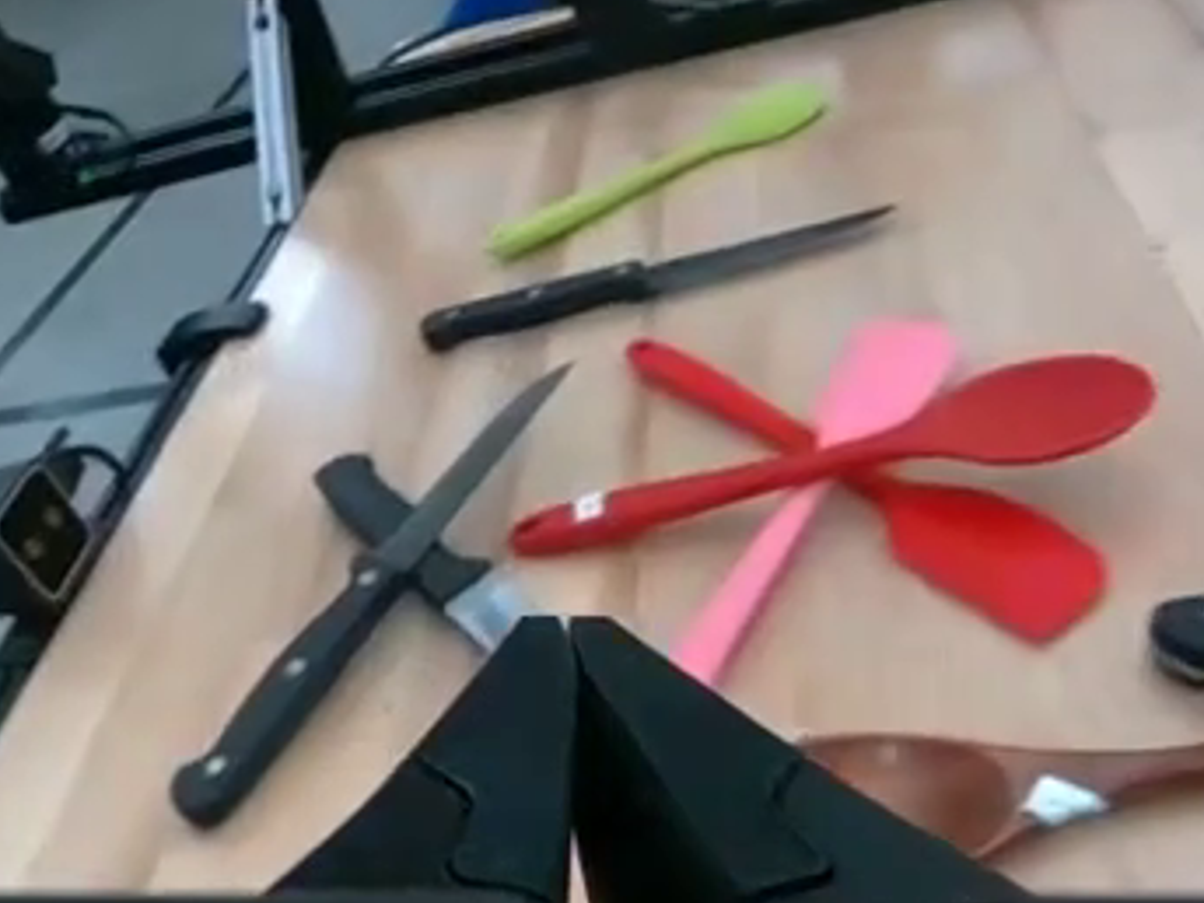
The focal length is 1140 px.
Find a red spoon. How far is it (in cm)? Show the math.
Pixel: (1041, 411)
Edge pixels: (579, 498), (1153, 390)
Size in pixels = sqrt((1153 - 579)^2 + (498 - 390)^2) = 584 px
True size ≈ 17.5 cm
Distance = focal length * true size / size in pixels = 1140 * 17.5 / 584 = 34.2 cm
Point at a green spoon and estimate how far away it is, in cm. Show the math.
Pixel: (775, 110)
Edge pixels: (490, 242), (821, 92)
Size in pixels = sqrt((821 - 490)^2 + (242 - 92)^2) = 363 px
True size ≈ 19.8 cm
Distance = focal length * true size / size in pixels = 1140 * 19.8 / 363 = 62.2 cm
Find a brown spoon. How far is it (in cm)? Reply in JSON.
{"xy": [978, 792], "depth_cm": 26.9}
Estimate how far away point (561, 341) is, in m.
0.49
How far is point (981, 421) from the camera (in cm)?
34.2
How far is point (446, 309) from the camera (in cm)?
52.3
